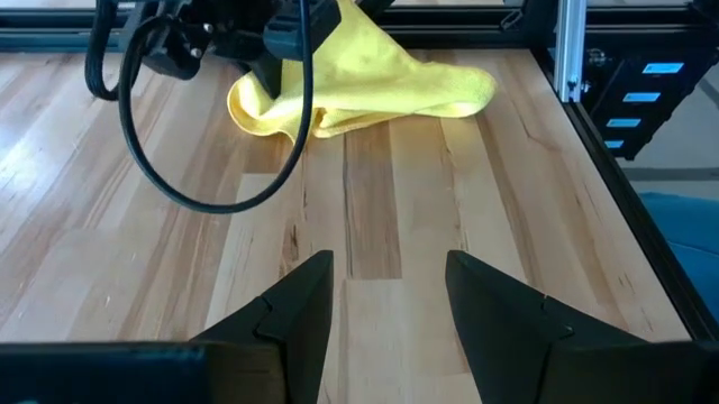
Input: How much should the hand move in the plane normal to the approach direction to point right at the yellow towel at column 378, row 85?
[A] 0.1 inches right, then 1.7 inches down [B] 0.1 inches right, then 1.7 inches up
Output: [B] 0.1 inches right, then 1.7 inches up
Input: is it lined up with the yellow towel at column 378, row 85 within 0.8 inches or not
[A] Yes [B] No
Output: [B] No
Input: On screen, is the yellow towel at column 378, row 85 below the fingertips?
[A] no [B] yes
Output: [A] no
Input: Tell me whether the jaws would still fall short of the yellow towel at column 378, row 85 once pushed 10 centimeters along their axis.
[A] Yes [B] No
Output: [A] Yes
